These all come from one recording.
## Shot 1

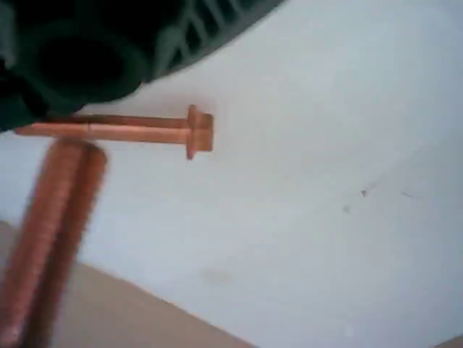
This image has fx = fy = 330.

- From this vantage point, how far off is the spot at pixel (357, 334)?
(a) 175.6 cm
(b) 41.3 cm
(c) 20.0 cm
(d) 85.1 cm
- c
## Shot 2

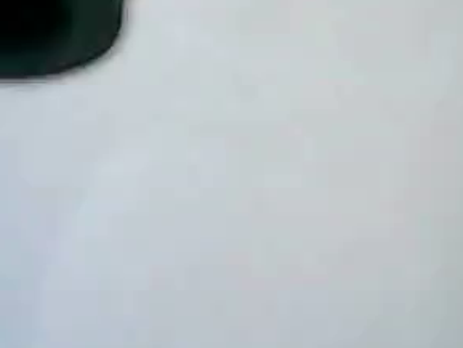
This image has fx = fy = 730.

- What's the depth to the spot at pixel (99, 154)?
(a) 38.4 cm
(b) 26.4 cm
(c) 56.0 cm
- b
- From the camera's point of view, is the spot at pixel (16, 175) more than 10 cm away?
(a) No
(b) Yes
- b
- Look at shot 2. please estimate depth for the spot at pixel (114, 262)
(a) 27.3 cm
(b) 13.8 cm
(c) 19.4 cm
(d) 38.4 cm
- a
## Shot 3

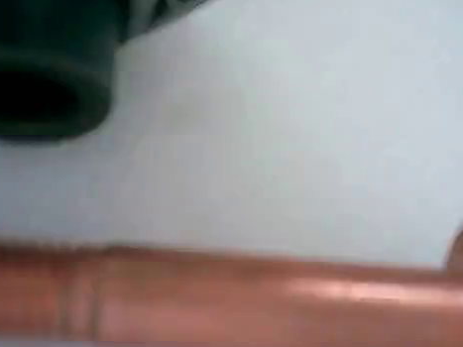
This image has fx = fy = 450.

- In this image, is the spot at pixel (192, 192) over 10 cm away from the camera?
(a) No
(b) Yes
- b
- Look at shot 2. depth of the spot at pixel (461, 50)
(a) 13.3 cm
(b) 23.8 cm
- b
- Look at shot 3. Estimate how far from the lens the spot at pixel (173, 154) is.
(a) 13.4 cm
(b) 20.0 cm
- a
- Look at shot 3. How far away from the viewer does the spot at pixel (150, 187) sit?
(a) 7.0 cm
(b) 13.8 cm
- b
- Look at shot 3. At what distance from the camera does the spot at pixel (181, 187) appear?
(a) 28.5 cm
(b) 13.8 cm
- b
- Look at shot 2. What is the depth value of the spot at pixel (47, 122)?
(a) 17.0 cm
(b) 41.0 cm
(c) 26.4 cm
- c
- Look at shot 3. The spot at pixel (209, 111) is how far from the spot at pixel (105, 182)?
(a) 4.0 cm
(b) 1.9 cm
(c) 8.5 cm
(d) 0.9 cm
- a
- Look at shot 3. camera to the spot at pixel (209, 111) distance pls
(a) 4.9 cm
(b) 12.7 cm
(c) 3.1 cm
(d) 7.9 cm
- b
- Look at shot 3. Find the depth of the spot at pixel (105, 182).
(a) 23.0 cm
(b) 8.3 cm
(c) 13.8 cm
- c
